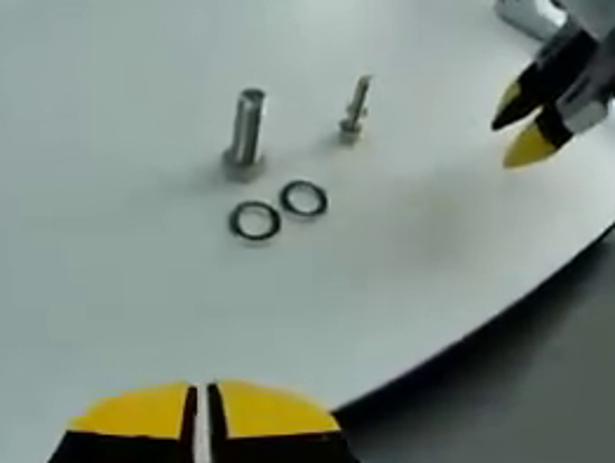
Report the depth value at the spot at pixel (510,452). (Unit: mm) 272 mm.
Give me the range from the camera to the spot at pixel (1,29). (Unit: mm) 414 mm.
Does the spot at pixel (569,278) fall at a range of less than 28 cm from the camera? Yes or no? No.
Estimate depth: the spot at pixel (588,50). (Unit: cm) 31.9 cm.
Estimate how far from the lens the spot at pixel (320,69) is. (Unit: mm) 458 mm.
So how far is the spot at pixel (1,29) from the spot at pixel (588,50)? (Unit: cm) 55.3 cm.
